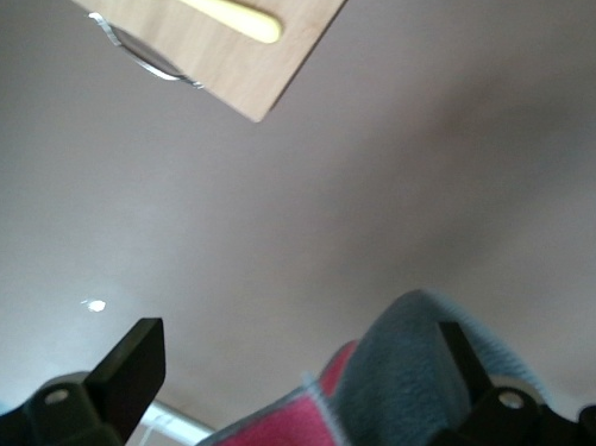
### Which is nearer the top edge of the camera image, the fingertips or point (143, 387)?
The fingertips

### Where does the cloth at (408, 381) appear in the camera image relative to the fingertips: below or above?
Below

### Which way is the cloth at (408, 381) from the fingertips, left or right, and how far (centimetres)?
Right 3.9 centimetres

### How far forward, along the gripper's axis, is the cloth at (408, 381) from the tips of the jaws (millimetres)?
Approximately 8 millimetres

